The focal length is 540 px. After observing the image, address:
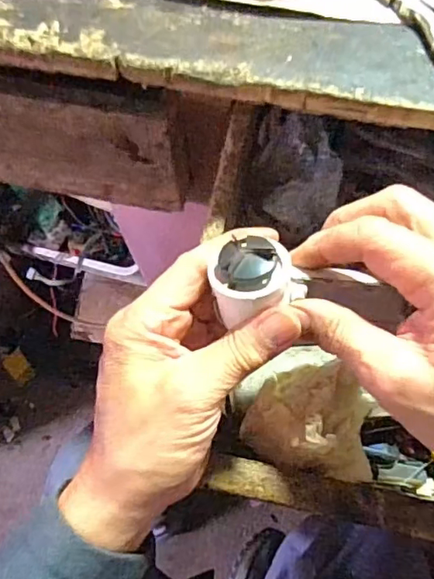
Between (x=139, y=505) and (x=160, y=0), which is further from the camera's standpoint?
(x=160, y=0)

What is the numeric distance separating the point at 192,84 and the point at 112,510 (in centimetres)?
22.8

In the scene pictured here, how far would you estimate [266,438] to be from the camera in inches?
13.73

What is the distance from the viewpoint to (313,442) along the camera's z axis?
33.4cm

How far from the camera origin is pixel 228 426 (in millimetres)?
365

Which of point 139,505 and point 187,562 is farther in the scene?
point 187,562

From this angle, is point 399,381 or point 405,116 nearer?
point 399,381

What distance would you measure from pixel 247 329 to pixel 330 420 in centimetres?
13.0

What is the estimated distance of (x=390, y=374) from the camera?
0.226m

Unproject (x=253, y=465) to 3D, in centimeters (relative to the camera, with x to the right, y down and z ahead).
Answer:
(2.1, 9.8, 30.9)

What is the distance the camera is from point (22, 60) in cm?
31.8

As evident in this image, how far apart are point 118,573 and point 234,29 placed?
29.4 centimetres

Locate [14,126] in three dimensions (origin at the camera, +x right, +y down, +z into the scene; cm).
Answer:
(-15.5, -12.5, 41.5)

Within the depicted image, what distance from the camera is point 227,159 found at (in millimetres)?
381

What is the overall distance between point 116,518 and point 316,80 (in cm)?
24.4

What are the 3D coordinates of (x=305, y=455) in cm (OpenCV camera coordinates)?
(5.4, 10.0, 33.5)

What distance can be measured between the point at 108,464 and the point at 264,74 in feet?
0.713

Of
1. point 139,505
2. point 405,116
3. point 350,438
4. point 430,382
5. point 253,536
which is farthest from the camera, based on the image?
point 253,536

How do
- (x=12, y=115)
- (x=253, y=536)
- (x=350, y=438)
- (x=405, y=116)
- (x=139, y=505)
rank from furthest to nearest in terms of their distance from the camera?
(x=253, y=536) → (x=12, y=115) → (x=350, y=438) → (x=405, y=116) → (x=139, y=505)

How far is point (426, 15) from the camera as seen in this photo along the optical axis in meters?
0.297

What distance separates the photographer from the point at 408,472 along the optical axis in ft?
1.297

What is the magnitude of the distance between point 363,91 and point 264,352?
154mm

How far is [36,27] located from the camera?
314 mm
